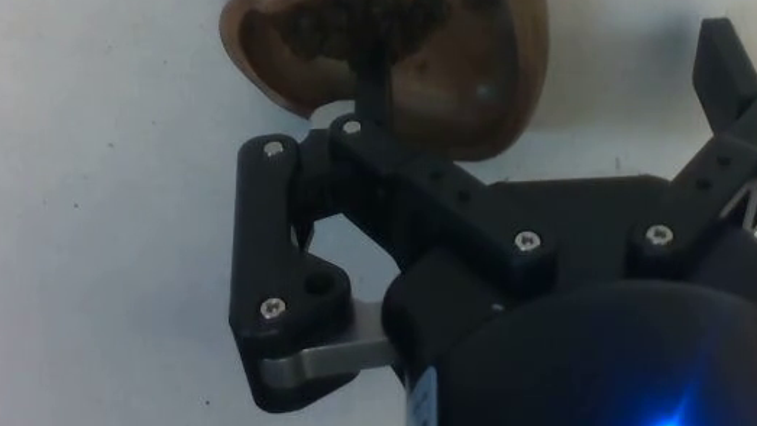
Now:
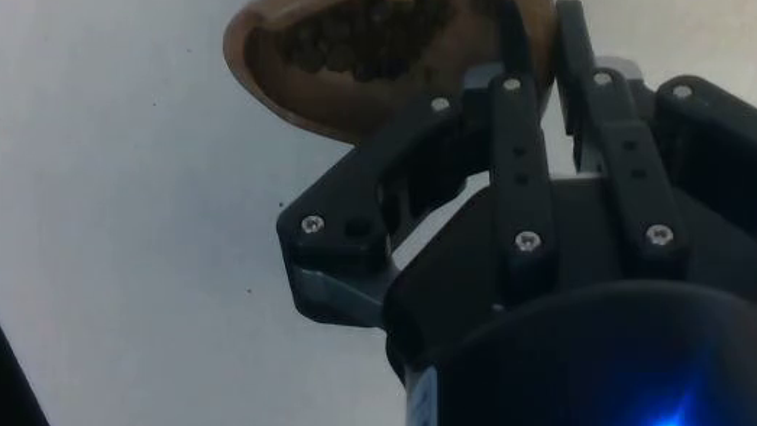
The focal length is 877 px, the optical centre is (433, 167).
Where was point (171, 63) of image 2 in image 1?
[73, 162]
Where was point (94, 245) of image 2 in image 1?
[10, 356]
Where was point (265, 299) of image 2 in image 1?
[212, 412]
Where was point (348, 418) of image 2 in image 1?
out of view
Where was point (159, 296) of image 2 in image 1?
[91, 408]
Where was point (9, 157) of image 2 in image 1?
out of view
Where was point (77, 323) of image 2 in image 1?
out of view
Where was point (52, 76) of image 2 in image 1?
out of view
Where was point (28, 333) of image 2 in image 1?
out of view
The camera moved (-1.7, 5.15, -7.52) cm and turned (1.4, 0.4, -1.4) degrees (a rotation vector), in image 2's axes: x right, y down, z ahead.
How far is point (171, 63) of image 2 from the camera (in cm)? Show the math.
Same point in image 1: (73, 162)
Lens distortion: small
Corrected for the turn = (73, 162) rotated by (-1.4, -0.4, 1.4) degrees = (66, 175)
Parallax in y = 175 - 63 = 112 px
Pixels from centre = 175 - 167 = 8 px
Depth = (focal length * move down - pixels from centre * move ahead) / parallax = (877 * 5.15 - 8 * (-7.52)) / 112 = (4516.55 - (-60.16)) / 112 = 4576.71 / 112 = 40.9 cm
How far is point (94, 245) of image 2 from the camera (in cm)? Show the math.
Same point in image 1: (10, 356)
Lens distortion: small
Corrected for the turn = (10, 356) rotated by (-1.4, -0.4, 1.4) degrees = (-5, 369)
Parallax in y = 369 - 245 = 124 px
Pixels from centre = 369 - 167 = 202 px
Depth = (focal length * move down - pixels from centre * move ahead) / parallax = (877 * 5.15 - 202 * (-7.52)) / 124 = (4516.55 - (-1519.04)) / 124 = 6035.59 / 124 = 48.7 cm
